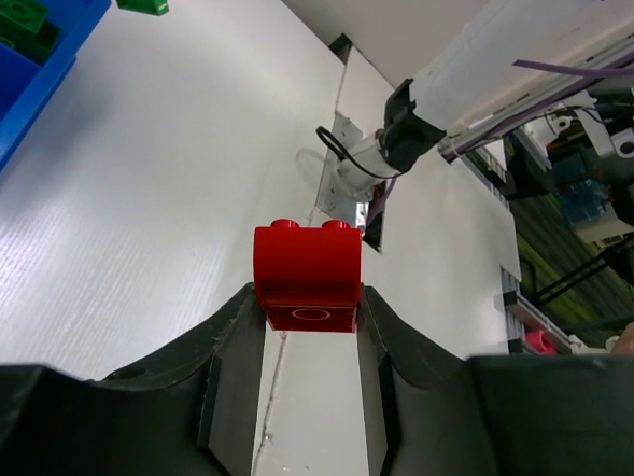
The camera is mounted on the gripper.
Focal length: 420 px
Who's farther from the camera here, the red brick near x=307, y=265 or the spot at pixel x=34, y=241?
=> The farther one is the spot at pixel x=34, y=241.
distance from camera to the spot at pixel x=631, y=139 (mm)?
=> 749mm.
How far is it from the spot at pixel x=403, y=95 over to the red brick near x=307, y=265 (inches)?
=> Best guess: 17.8in.
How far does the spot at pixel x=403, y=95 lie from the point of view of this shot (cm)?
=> Roughly 52.2cm.
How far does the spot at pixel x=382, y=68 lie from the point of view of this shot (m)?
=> Close to 0.818m.
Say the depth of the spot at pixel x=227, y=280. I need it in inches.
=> The spot at pixel x=227, y=280 sits about 16.9in away.
